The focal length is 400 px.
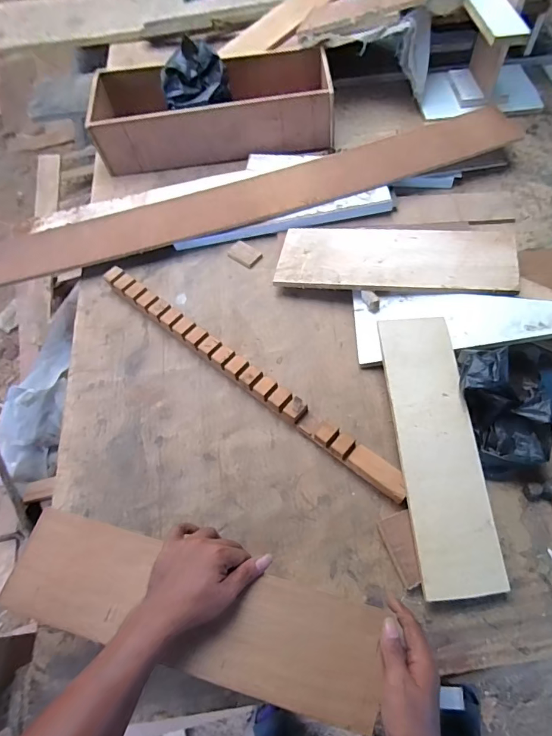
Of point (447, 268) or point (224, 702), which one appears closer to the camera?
point (224, 702)

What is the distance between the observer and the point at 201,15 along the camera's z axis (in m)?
1.371

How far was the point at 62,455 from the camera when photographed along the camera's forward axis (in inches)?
28.73

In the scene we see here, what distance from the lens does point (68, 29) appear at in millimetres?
1495

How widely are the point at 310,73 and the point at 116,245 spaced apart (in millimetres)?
661

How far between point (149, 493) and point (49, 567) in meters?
0.190

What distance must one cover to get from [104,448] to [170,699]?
0.410 metres

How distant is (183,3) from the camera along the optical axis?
1.441 metres

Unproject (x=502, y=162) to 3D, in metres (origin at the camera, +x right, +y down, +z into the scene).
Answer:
(0.543, -0.475, 0.988)

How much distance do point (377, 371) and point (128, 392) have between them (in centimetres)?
46.6

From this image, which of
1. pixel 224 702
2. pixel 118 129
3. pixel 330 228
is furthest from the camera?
pixel 118 129

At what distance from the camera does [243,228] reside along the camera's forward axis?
93.8 centimetres

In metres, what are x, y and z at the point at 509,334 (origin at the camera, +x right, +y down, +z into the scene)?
(0.405, -0.053, 0.671)

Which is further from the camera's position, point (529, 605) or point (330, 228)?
point (330, 228)

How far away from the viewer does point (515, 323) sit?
678mm

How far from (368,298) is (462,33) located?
2.844ft

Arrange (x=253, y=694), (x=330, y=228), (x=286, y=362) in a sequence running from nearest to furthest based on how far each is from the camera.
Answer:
(x=253, y=694) < (x=286, y=362) < (x=330, y=228)

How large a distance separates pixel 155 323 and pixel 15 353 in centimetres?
152.2

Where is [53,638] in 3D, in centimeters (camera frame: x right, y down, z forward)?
(-32.6, 40.0, 56.6)

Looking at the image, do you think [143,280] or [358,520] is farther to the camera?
[143,280]

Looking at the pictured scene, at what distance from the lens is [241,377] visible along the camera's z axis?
72.8 cm

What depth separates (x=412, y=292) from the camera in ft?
2.517

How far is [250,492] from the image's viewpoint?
2.116 feet
